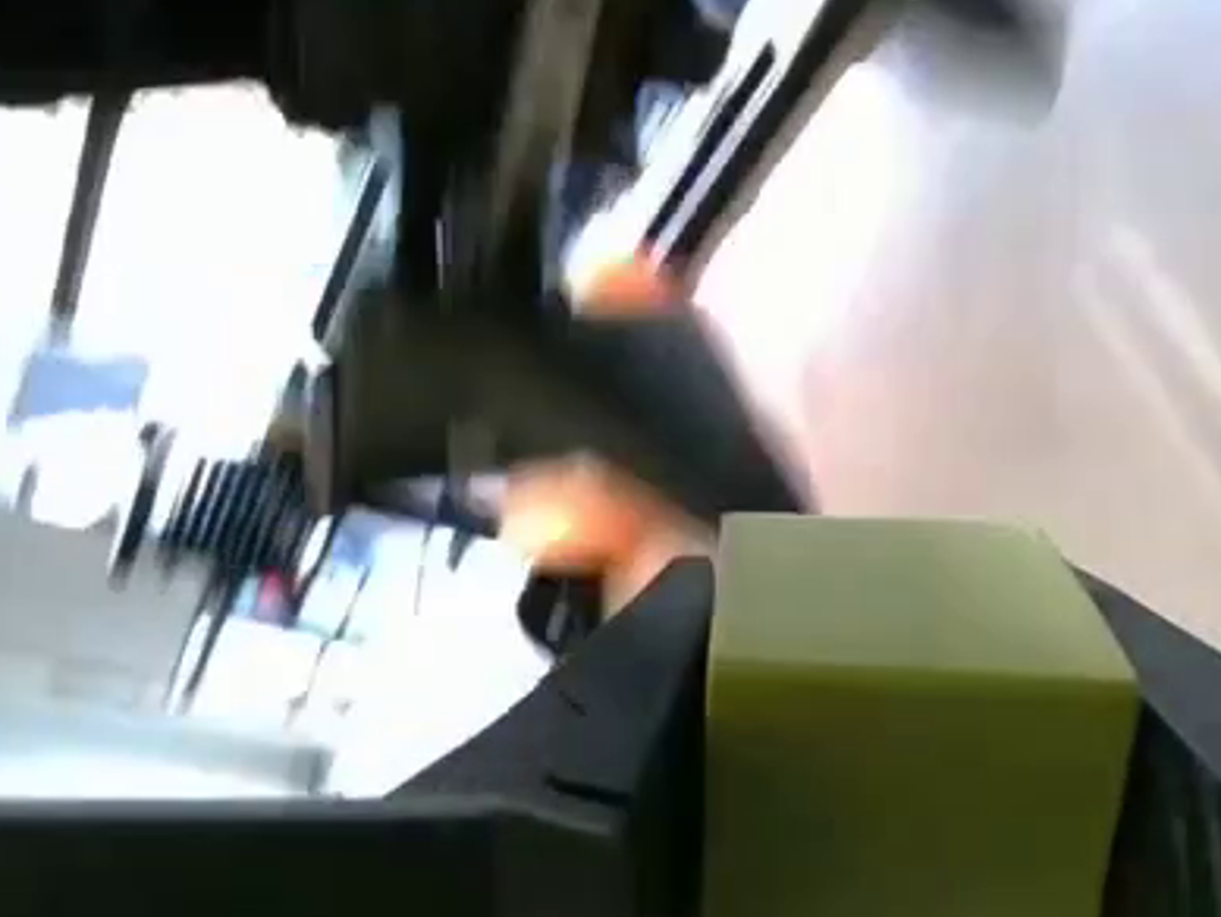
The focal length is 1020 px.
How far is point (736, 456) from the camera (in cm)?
13.4
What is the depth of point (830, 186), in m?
0.52
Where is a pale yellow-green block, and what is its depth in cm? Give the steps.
Pixel: (918, 673)
Opposite edges: (709, 752), (1126, 764)
Apparent size = √((1126 − 709)² + (764 − 752)²) = 417 px
Physical size ≈ 3.1 cm
Depth = focal length × physical size / apparent size = 1020 × 3.1 / 417 = 7.6 cm
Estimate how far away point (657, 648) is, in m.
0.08
